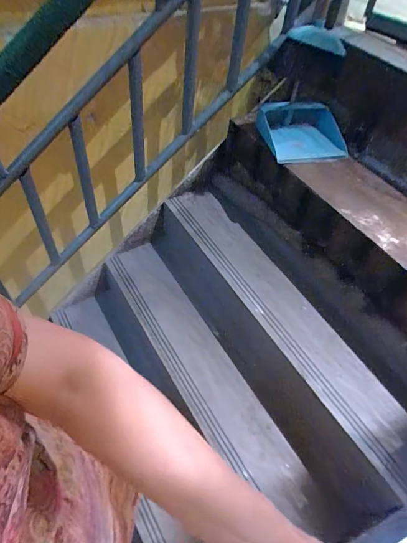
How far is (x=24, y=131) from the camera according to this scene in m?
1.04

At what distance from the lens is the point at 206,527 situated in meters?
0.29

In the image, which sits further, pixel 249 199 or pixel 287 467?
pixel 249 199

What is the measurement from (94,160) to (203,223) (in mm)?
445

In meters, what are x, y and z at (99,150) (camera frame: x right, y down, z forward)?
(-0.356, -0.413, 1.217)

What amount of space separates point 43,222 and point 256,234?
2.190 feet

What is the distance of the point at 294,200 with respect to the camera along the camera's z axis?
1.10m

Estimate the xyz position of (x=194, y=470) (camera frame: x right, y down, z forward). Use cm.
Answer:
(-0.8, 16.8, 30.0)

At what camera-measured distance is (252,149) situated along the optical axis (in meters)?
1.15

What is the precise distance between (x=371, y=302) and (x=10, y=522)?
0.91m

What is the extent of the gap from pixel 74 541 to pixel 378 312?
32.75 inches

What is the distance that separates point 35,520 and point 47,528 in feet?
0.04

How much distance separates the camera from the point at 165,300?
1.29 metres

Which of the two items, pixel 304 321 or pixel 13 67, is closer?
pixel 13 67

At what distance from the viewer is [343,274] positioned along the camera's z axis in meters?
1.00

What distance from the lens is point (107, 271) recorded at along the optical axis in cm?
131.2

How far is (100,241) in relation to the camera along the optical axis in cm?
149.1

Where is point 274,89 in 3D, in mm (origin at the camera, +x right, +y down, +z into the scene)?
(253, -649, 1275)

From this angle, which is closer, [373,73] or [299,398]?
[373,73]

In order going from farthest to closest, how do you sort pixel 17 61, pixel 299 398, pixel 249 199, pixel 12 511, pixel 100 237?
pixel 100 237 → pixel 249 199 → pixel 299 398 → pixel 17 61 → pixel 12 511

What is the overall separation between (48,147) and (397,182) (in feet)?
3.52

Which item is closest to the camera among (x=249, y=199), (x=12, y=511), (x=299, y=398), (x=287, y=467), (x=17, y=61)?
(x=12, y=511)

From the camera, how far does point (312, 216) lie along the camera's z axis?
105.1 cm
